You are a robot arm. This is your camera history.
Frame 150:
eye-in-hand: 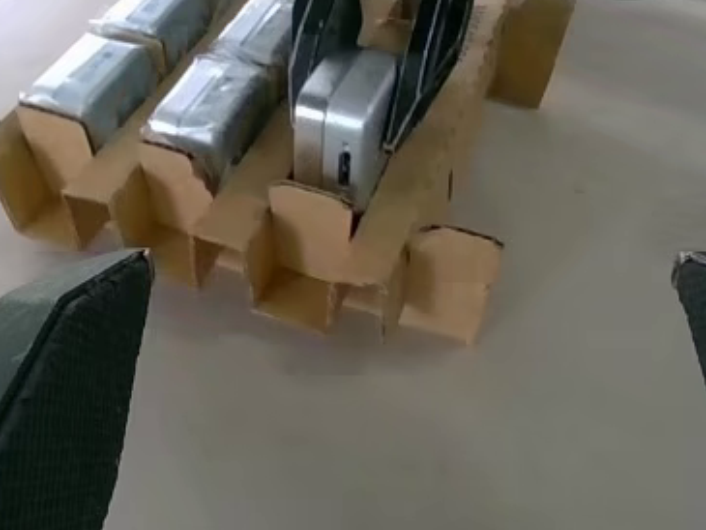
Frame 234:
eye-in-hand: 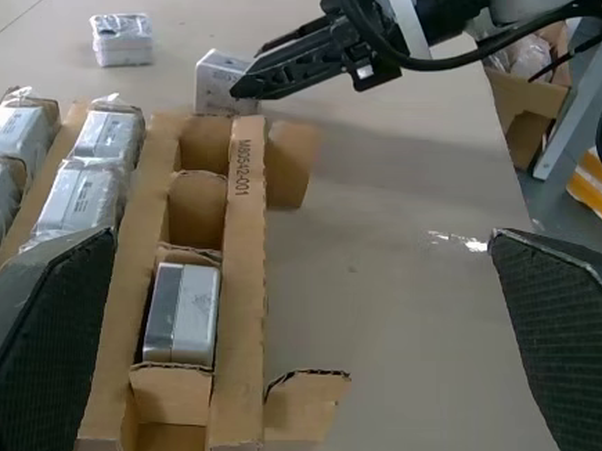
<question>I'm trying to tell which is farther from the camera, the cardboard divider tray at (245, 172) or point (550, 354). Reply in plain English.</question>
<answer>The cardboard divider tray at (245, 172) sits farther back.</answer>
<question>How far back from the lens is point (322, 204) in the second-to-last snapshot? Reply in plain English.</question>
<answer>Point (322, 204) in the second-to-last snapshot sits about 21 cm away.</answer>
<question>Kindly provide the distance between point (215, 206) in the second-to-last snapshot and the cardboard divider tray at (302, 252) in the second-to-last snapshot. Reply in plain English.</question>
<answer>Approximately 3 cm.</answer>
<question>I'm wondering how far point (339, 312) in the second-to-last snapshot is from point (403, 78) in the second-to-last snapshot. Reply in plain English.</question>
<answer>Somewhere around 7 cm.</answer>
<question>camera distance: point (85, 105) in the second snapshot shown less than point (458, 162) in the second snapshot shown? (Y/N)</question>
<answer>Y</answer>
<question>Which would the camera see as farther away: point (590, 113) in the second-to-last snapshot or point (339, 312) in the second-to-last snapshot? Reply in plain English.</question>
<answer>My answer is point (590, 113) in the second-to-last snapshot.</answer>
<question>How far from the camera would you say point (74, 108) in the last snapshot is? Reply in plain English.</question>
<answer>27 cm.</answer>
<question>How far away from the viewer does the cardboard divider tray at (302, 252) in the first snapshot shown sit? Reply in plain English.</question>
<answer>The depth is 23 cm.</answer>
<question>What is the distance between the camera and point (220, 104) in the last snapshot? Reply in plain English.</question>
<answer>About 33 cm.</answer>
